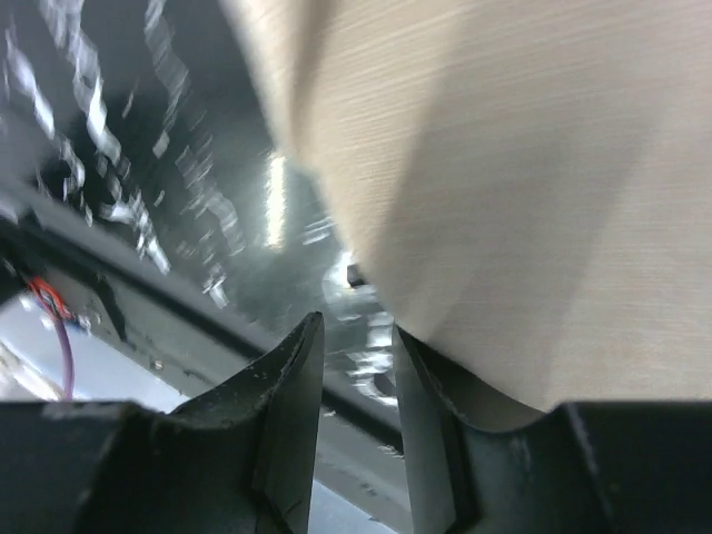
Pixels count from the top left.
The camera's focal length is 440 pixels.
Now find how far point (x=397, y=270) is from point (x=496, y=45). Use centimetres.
I'd say 6.8 centimetres.
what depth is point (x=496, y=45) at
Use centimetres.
8.0 centimetres.
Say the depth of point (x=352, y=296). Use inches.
6.0 inches or so.
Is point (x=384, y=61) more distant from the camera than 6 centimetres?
Yes
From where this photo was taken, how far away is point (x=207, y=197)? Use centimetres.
Roughly 15.5 centimetres from the viewpoint.
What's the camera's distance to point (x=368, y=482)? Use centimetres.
Around 26.8 centimetres.
